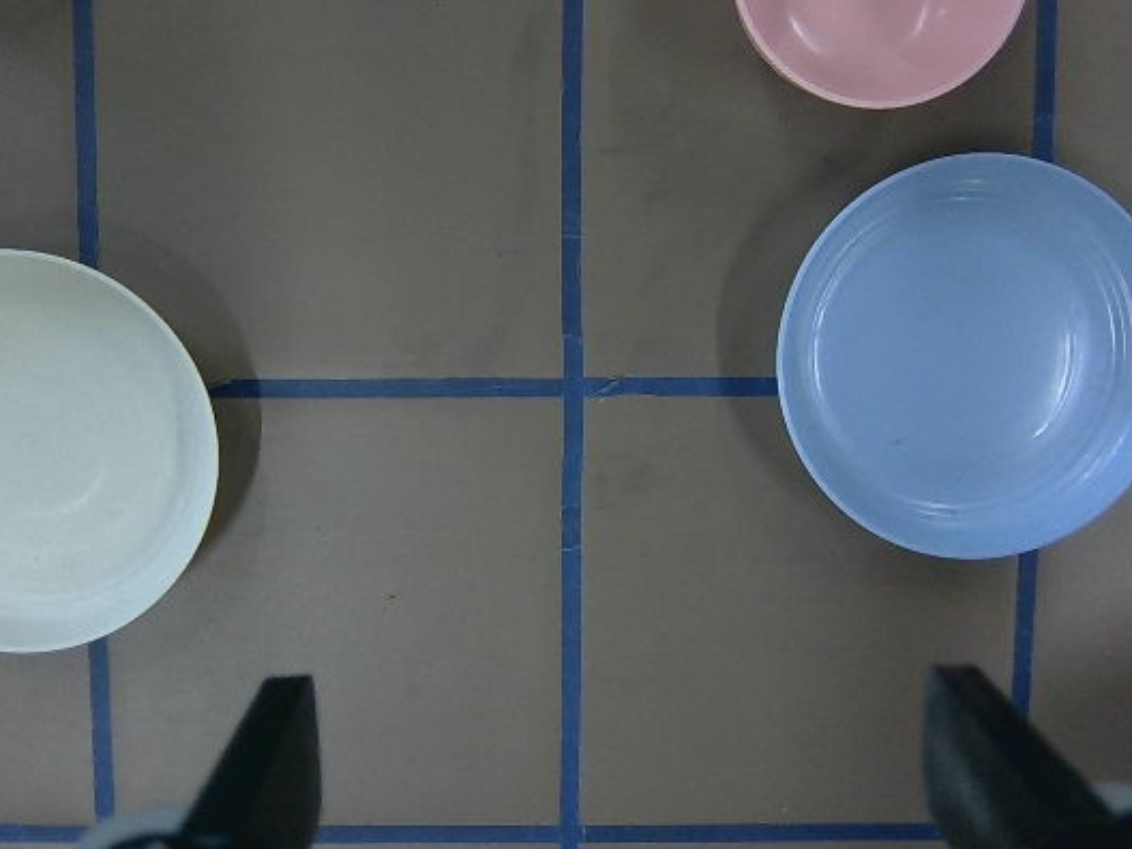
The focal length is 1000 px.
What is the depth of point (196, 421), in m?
0.49
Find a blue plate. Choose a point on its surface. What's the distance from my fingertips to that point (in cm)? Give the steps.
Where the fingertips would meet: at (613, 693), depth ≈ 16.0 cm
Blue plate: at (980, 354), depth ≈ 51.1 cm
Ahead = object depth - fingertip depth = 51.1 - 16.0 = 35.1 cm
Right of the fingertips ≈ 21.4 cm
Down from the fingertips ≈ -4.7 cm
Total distance = √(ahead² + right² + down²) = √(35.1² + 21.4² + (-4.7)²) = 41.4 cm
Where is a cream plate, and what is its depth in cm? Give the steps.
Location: (28, 447)
Edges: (35, 251), (35, 652)
Size in pixels = 652 - 251 = 401 px
Real size ≈ 20.0 cm
Distance from the camera = focal length × real size / size in pixels = 1000 × 20.0 / 401 = 49.9 cm
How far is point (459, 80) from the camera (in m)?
0.50
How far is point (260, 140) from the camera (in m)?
0.50
